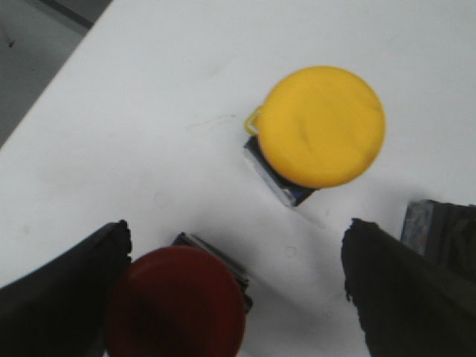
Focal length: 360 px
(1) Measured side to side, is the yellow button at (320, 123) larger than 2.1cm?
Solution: Yes
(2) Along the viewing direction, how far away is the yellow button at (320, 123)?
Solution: Close to 10.9cm.
